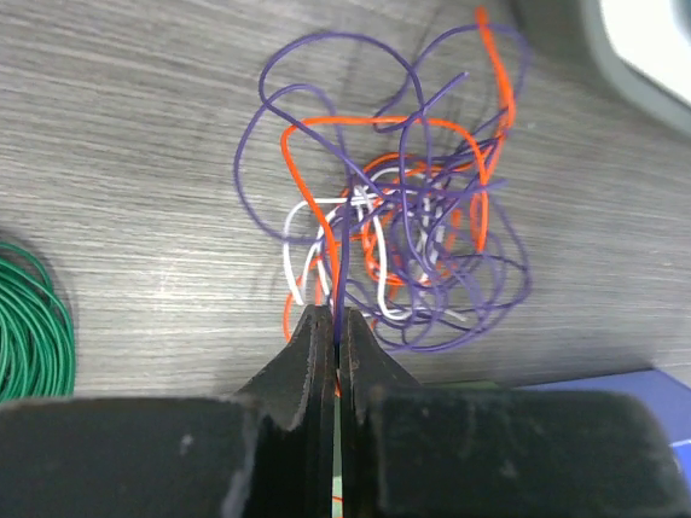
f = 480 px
front-most of the point at 506,244, the point at 435,196: The point at 435,196.
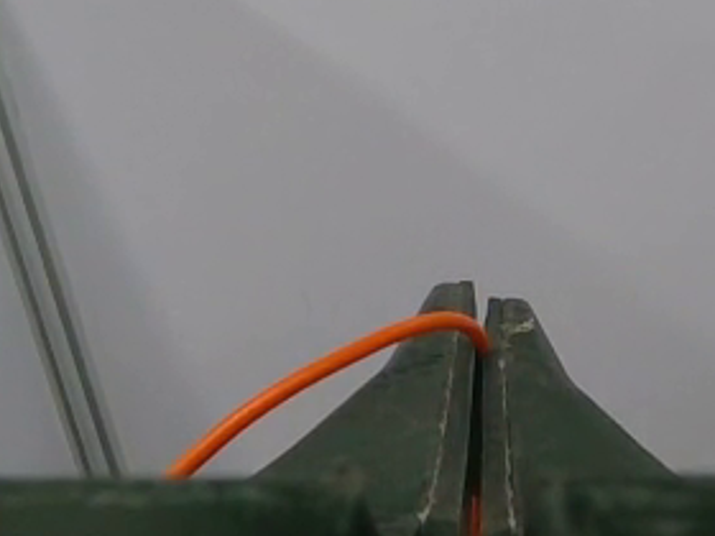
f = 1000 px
front-most of the point at 213,345, the point at 575,16: The point at 575,16.
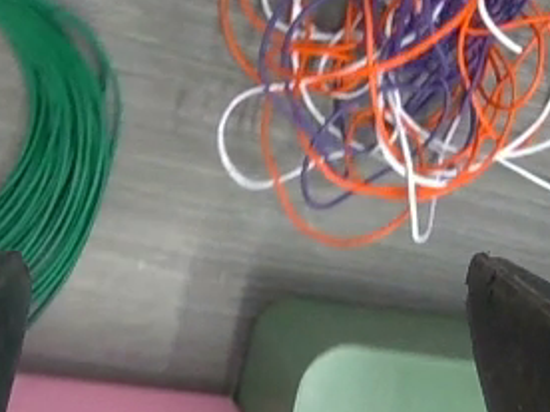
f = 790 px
front-most of the point at 539,363, the point at 289,50: The point at 539,363.
